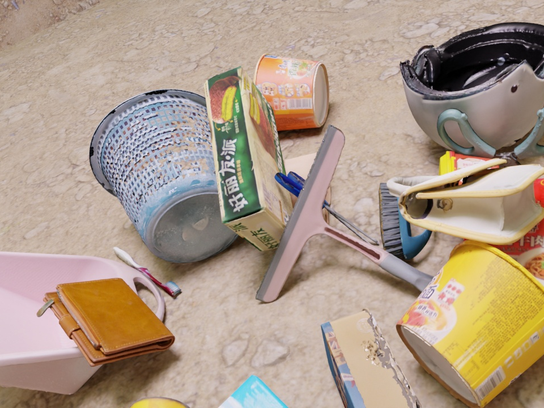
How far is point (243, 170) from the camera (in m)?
0.693
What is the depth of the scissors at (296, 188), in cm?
70.0
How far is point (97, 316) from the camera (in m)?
0.605
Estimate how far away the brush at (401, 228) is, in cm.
70.6
